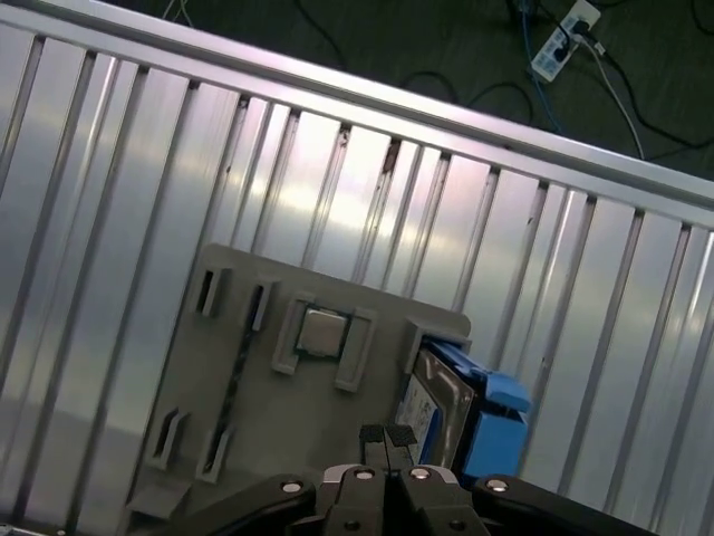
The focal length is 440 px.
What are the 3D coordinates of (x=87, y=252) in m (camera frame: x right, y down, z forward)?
(-0.202, -0.016, 0.331)

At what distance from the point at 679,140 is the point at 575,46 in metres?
0.388

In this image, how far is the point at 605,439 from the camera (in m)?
0.343

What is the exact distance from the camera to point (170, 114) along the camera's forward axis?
0.333 m

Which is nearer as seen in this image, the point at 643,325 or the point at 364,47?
the point at 643,325

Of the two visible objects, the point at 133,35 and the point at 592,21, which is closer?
the point at 133,35

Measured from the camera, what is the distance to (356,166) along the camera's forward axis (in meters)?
0.337

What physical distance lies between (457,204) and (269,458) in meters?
0.238

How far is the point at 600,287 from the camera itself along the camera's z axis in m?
0.344

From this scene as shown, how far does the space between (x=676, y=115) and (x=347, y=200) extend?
1.291 meters

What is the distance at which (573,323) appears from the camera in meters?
0.343

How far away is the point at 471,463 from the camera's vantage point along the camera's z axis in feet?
0.584

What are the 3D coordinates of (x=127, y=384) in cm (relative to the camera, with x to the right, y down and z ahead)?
(-17.2, 8.3, 33.1)

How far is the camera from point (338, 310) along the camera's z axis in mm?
325

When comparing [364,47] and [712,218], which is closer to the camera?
[712,218]

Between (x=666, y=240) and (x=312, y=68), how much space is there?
307 millimetres

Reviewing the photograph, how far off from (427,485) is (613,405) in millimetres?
302

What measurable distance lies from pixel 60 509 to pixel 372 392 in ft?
0.824

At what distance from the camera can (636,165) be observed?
342 mm

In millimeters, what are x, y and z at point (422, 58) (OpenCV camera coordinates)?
(179, -576, 1173)

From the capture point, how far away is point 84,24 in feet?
1.096
